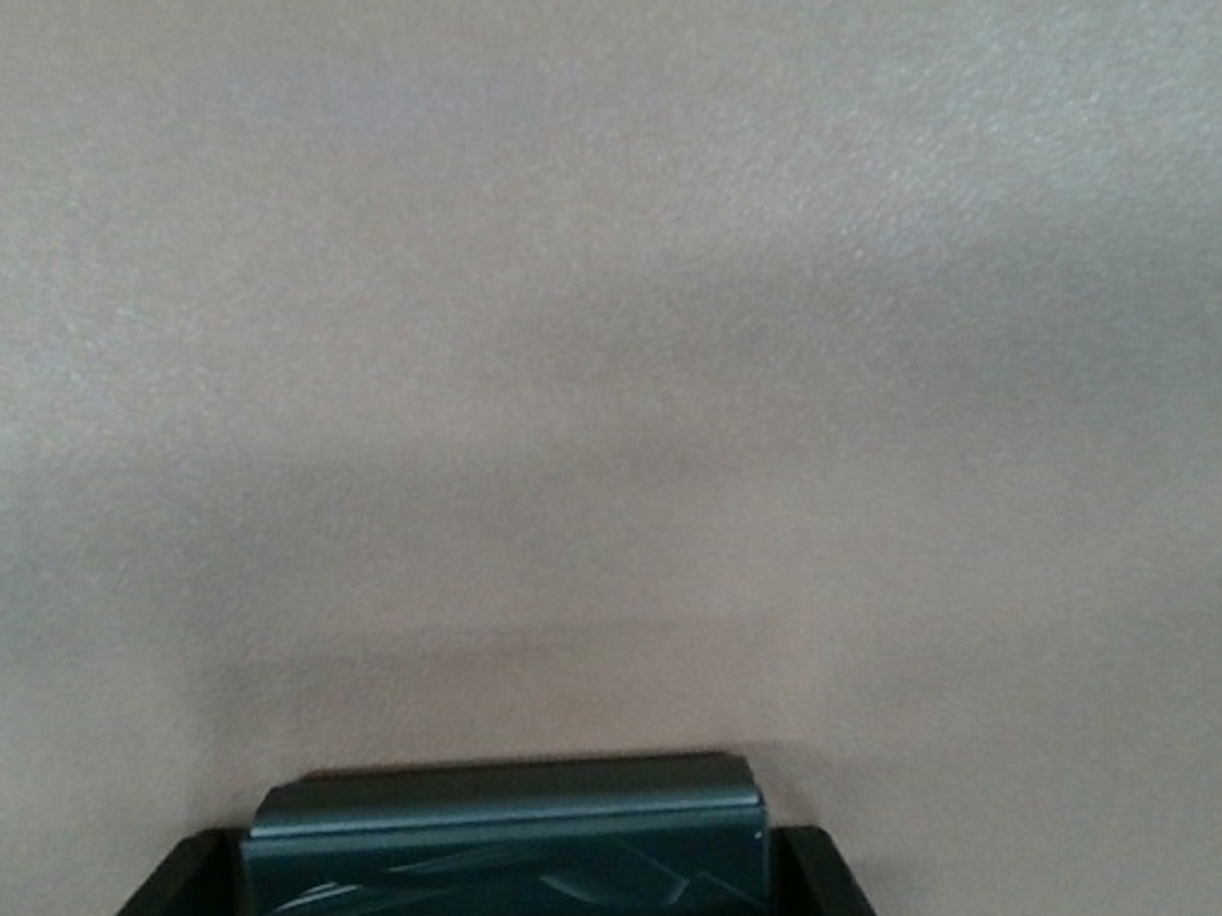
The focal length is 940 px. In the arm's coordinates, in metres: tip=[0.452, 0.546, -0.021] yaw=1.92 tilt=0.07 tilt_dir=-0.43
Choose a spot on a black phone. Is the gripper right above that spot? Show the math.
Black phone: at (514, 907)
Where the gripper would land: (506, 851)
Error right in the picture ≈ 0.005 m
Error up in the picture ≈ 0.012 m, after correcting for the viewing angle (in raw pixels, the point is below the landing spot)
Picture right, in the arm's axes = (cos(yaw), sin(yaw)) = (cos(1.92), sin(1.92)) = (-0.342, 0.940)
Picture up, in the arm's axes = (-sin(yaw), cos(yaw)) = (-0.940, -0.342)
Move = error right × picture right + error up × picture up = 0.005 × (-0.342, 0.940) + 0.012 × (-0.940, -0.342) = (-0.013, 0.001) m
Target = tip + move = (0.452, 0.546) + (-0.013, 0.001) = (0.439, 0.547) m
Distance to move = √((-0.013)² + 0.001²) = 0.013 m
Lined up (within 0.02 m)? 0.013 < 0.02, so yes
